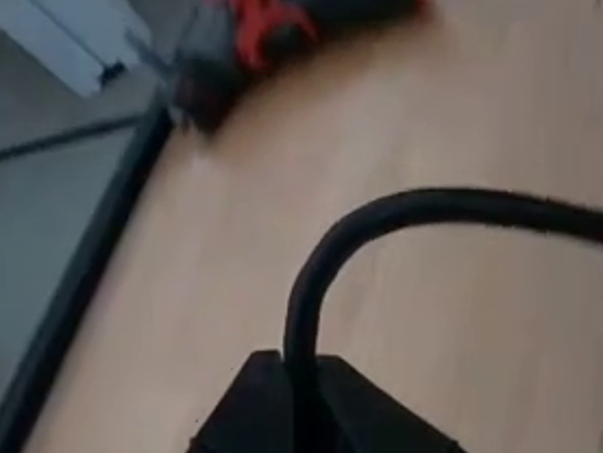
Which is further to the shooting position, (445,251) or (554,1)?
(554,1)

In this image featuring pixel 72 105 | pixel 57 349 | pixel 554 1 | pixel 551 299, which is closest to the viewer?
pixel 551 299

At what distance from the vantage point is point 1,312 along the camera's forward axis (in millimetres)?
2194

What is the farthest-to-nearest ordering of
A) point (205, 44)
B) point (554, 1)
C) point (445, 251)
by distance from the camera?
point (205, 44)
point (554, 1)
point (445, 251)

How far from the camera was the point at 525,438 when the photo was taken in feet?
0.883

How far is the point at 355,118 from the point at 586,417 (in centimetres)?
23.1

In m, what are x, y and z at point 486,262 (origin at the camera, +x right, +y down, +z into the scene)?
(0.082, 0.017, 0.325)

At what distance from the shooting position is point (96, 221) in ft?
1.652

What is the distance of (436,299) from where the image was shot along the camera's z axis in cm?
32.7

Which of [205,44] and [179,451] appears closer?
[179,451]

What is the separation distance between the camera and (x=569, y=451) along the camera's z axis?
258mm

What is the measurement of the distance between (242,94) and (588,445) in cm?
34.9

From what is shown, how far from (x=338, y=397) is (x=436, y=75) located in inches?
13.97

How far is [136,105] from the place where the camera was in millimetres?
2502

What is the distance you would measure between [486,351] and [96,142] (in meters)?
2.373

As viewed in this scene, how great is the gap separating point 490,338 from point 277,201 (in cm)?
17.1

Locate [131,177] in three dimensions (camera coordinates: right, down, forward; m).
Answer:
(-0.128, -0.036, 0.520)

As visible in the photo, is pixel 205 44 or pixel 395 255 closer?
pixel 395 255

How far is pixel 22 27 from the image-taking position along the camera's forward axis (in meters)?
2.480

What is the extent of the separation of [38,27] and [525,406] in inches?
101.28

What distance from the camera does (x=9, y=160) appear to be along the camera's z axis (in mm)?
2863

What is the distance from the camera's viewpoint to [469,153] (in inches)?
14.52

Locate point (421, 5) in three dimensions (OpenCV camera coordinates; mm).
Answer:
(73, -137, 454)
